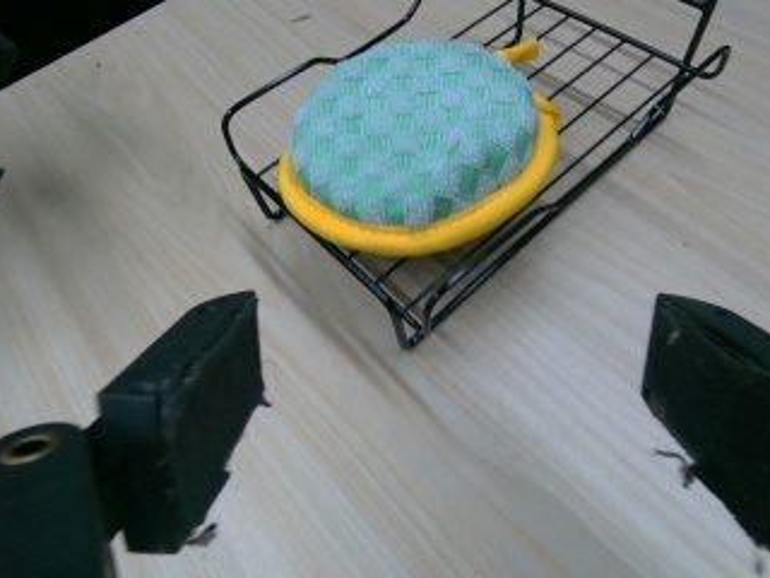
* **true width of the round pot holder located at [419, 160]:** 114 mm
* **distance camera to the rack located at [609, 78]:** 307 mm
